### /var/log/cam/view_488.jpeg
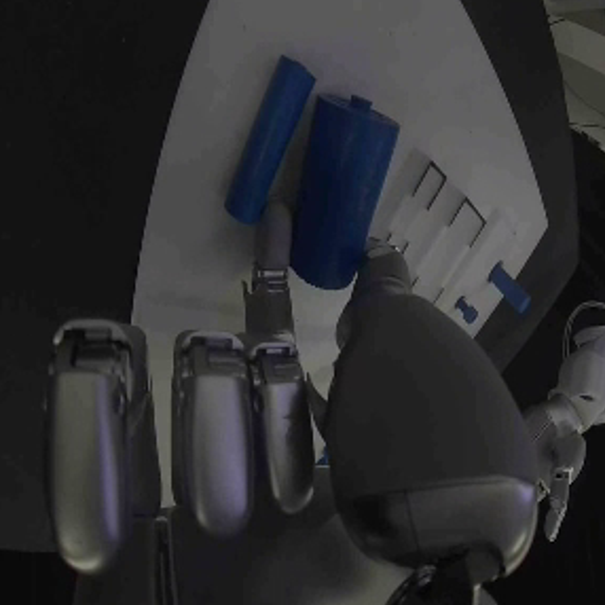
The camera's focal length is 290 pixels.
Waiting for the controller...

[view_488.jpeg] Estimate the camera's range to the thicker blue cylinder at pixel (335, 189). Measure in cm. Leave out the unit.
10.0
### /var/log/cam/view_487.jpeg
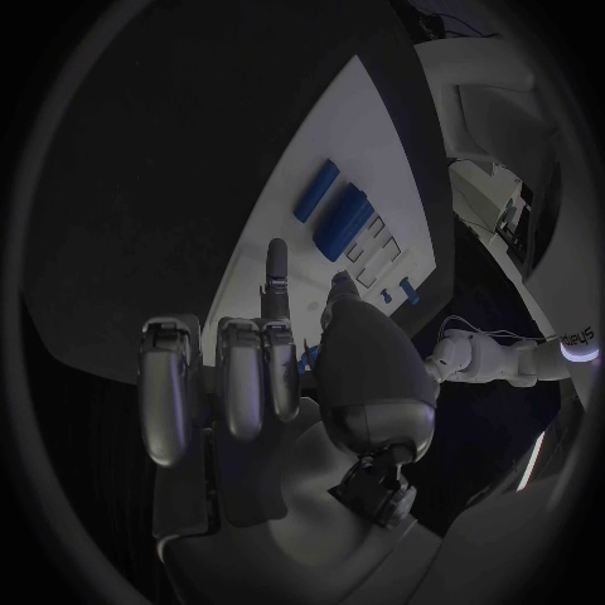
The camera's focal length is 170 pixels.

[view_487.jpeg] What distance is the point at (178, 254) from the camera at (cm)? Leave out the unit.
13.8
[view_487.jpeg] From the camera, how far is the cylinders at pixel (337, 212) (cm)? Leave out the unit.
14.7
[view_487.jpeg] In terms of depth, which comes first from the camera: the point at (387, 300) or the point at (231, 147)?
point at (231, 147)
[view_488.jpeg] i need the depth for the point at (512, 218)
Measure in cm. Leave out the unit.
21.9
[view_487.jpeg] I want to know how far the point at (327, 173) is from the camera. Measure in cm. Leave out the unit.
12.1
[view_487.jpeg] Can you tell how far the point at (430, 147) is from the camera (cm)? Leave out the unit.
13.8
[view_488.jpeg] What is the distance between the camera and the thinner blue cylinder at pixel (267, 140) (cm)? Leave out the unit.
9.0
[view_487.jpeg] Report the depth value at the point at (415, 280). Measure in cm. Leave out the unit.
31.6
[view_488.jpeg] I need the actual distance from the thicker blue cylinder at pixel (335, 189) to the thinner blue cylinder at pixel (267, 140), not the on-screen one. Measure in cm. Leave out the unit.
2.8
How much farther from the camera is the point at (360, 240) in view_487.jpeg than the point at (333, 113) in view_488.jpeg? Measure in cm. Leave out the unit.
9.7
